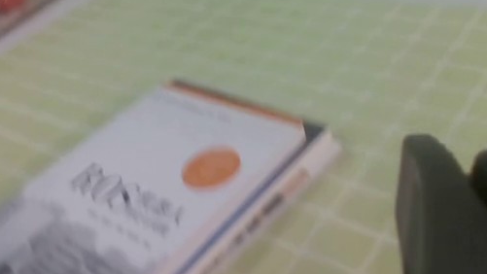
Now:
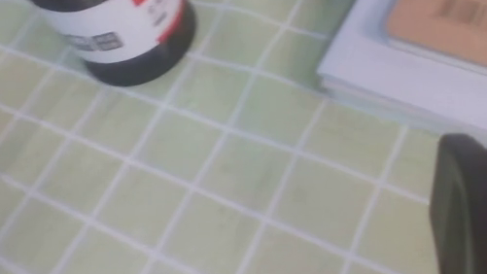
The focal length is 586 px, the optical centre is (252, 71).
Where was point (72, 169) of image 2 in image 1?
out of view
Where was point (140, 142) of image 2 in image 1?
out of view
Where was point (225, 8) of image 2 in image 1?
out of view
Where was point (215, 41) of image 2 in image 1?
out of view
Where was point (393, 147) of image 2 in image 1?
out of view
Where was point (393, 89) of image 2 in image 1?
out of view
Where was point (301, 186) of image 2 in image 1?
out of view
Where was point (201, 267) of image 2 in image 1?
out of view
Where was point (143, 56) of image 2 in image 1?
out of view
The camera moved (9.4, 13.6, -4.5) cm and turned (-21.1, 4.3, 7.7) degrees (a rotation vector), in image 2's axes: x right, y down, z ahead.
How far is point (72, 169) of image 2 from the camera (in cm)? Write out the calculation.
Same point in image 1: out of view, so can't triangulate
Depth by eye ≈ 34.9 cm
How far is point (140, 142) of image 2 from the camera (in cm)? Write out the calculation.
Same point in image 1: out of view, so can't triangulate
Depth by eye ≈ 34.7 cm
